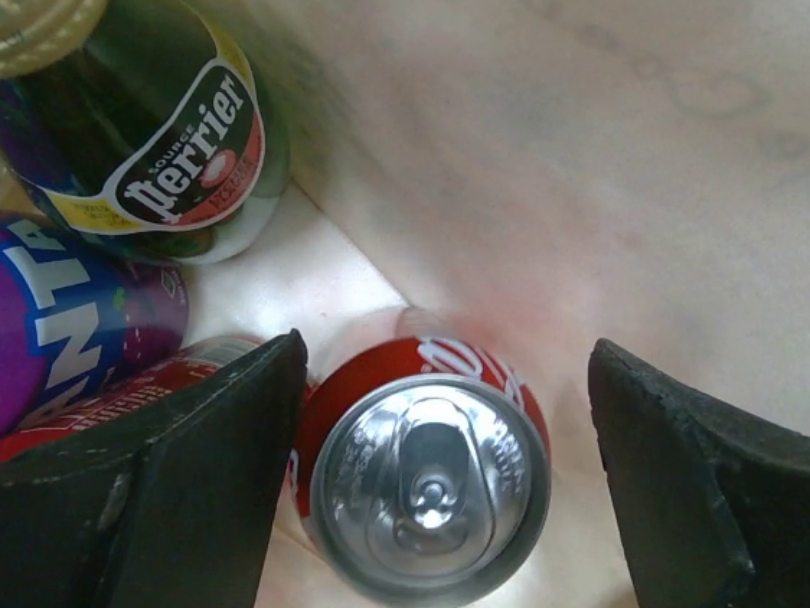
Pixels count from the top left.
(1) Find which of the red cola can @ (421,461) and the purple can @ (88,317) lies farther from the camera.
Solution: purple can
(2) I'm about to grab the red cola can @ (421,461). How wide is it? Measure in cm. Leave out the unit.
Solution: 5.8
